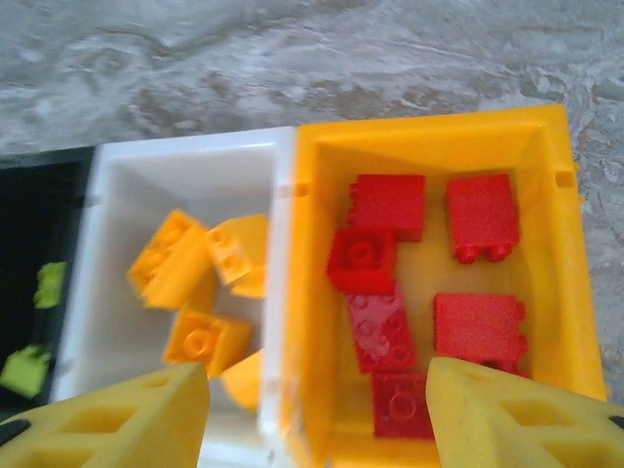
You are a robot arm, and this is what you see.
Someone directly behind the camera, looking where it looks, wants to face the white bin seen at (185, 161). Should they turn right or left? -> left
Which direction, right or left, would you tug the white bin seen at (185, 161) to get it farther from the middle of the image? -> left
